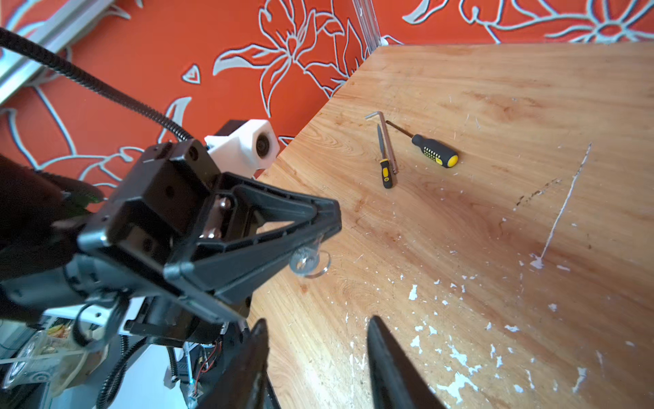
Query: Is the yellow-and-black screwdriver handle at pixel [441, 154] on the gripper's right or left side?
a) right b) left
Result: a
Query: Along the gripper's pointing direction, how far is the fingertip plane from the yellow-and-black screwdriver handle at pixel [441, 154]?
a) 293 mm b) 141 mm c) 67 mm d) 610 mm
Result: a
